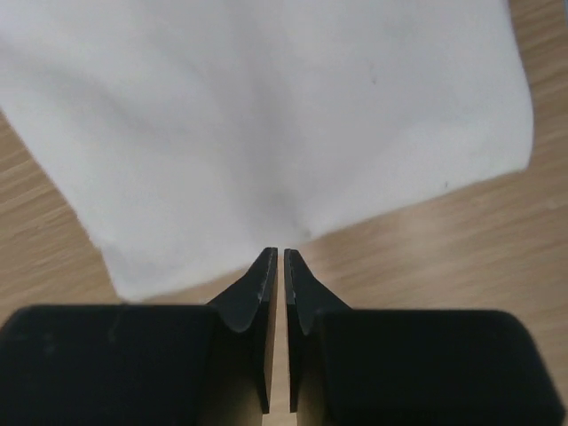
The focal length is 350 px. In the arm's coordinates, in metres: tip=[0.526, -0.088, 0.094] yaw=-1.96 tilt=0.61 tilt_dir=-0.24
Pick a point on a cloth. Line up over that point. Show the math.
Cloth: pixel (208, 132)
Spot straight below the gripper: (292, 208)
Offset right in the image ≈ -0.052 m
Offset up in the image ≈ 0.047 m
Image right, in the arm's axes = (cos(yaw), sin(yaw)) = (cos(-1.96), sin(-1.96)) = (-0.379, -0.925)
Image up, in the arm's axes = (-sin(yaw), cos(yaw)) = (0.925, -0.379)
Move = offset right × image right + offset up × image up = -0.052 × (-0.379, -0.925) + 0.047 × (0.925, -0.379) = (0.063, 0.030) m
New position = tip + move = (0.526, -0.088) + (0.063, 0.030) = (0.589, -0.058) m
Length of the move = √(0.063² + 0.030²) = 0.070 m
Lined up to begin with (within 0.02 m)? 0.070 ≥ 0.02, so no
